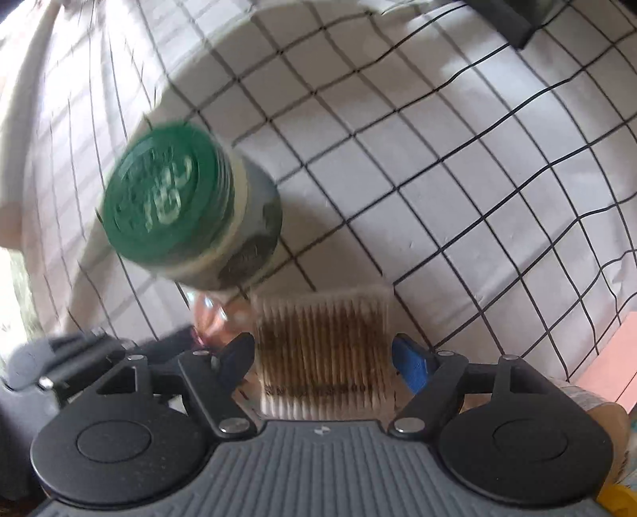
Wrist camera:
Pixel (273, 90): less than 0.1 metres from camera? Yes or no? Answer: No.
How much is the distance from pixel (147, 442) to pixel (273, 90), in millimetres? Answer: 215
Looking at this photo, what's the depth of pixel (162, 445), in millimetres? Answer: 44
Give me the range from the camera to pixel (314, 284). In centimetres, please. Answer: 17.0
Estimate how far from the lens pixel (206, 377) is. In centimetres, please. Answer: 7.6
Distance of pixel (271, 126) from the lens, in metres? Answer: 0.182
